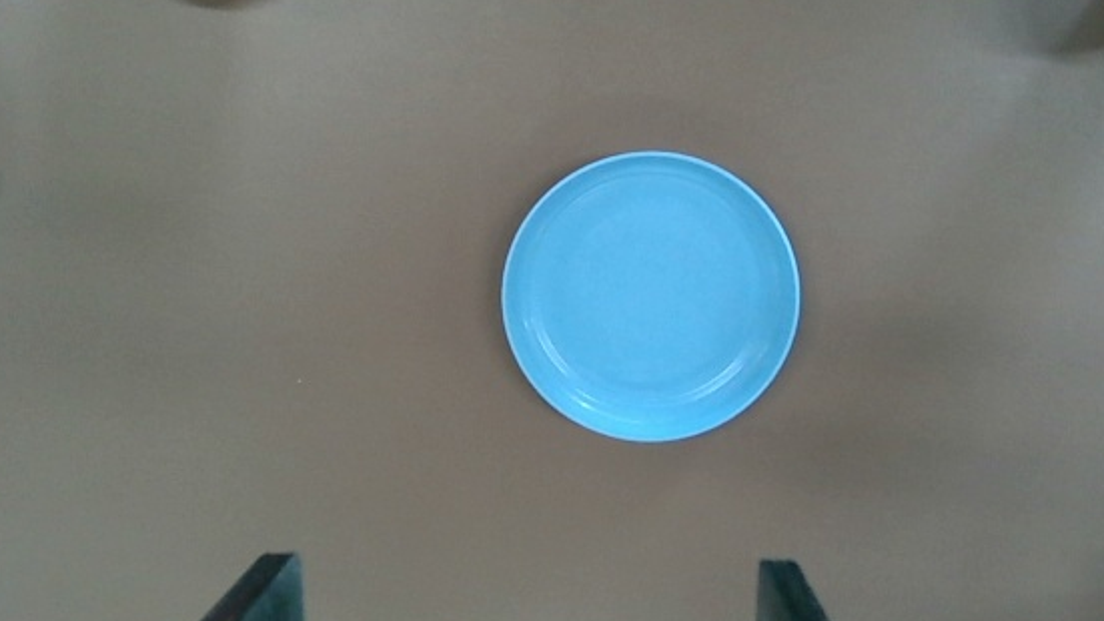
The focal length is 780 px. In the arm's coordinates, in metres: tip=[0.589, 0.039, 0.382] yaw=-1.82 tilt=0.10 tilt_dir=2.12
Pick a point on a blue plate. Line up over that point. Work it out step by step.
Blue plate: at (652, 287)
Where the gripper would land: (605, 278)
Offset right in the image ~ 0.033 m
Offset up in the image ~ -0.006 m
Image right, in the arm's axes = (cos(yaw), sin(yaw)) = (cos(-1.82), sin(-1.82)) = (-0.247, -0.969)
Image up, in the arm's axes = (-sin(yaw), cos(yaw)) = (0.969, -0.247)
Move = offset right * image right + offset up * image up = 0.033 * (-0.247, -0.969) + (-0.006) * (0.969, -0.247) = (-0.014, -0.030) m
New position = tip + move = (0.589, 0.039) + (-0.014, -0.030) = (0.575, 0.009) m
Distance to move = sqrt((-0.014)**2 + (-0.030)**2) = 0.033 m
Lined up before moving (within 0.02 m)? 0.033 >= 0.02, so no
